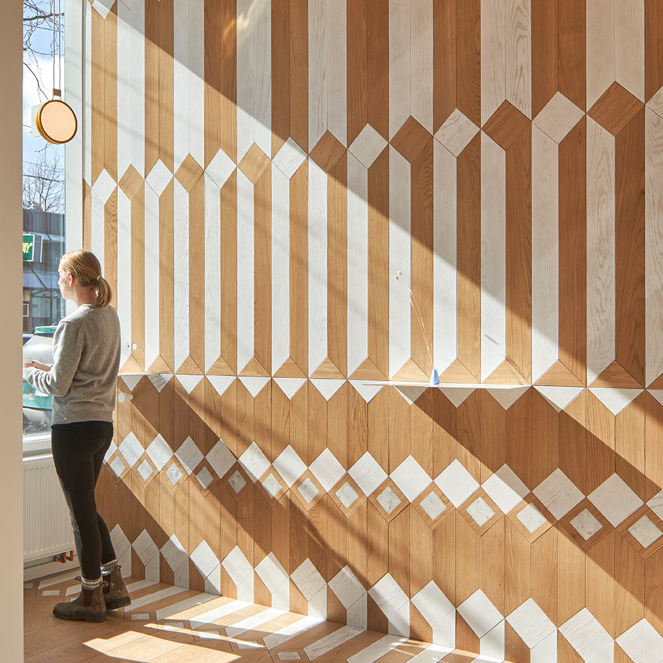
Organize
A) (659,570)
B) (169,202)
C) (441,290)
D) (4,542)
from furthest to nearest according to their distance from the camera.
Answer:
(169,202)
(441,290)
(659,570)
(4,542)

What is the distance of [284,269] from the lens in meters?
3.31

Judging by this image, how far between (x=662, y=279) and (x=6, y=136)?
7.07 feet

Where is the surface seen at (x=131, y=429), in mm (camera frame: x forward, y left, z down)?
(3836, 1137, 557)

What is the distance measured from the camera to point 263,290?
3383 mm

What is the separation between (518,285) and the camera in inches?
107

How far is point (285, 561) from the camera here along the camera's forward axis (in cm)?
328

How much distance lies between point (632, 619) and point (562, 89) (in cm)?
202

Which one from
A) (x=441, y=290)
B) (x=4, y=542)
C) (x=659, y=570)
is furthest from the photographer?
(x=441, y=290)

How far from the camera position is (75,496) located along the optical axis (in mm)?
3064

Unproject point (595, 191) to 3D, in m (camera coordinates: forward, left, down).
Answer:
(2.57, -1.00, -0.53)

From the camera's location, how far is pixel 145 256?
3.81 metres

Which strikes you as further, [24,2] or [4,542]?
[24,2]

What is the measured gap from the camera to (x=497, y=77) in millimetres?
2768

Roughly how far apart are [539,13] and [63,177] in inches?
112

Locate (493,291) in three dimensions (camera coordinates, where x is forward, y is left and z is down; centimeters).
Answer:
(278, -67, -16)

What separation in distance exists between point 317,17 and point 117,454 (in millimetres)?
2585

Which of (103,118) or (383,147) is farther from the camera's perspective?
(103,118)

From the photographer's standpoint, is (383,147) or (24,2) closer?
(383,147)

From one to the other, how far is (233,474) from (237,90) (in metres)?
1.96

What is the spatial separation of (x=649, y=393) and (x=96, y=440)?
234 cm

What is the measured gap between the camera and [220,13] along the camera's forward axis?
138 inches

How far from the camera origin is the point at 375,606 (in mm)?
3023
